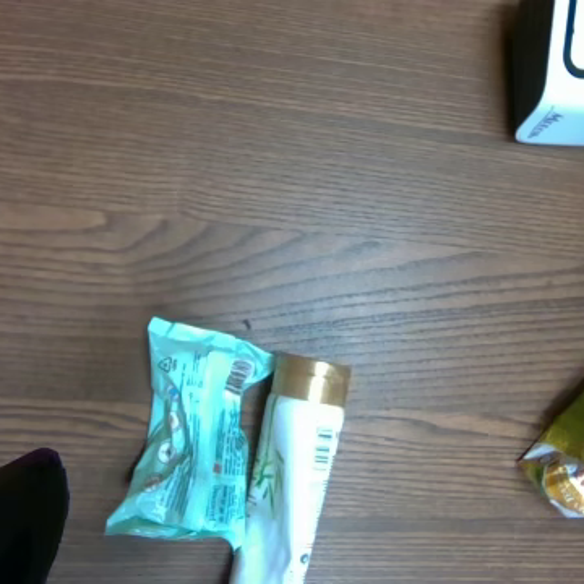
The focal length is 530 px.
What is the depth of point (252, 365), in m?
0.328
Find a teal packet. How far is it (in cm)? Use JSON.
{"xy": [182, 503], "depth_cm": 30.4}
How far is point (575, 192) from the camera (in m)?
0.415
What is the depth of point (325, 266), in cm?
36.9
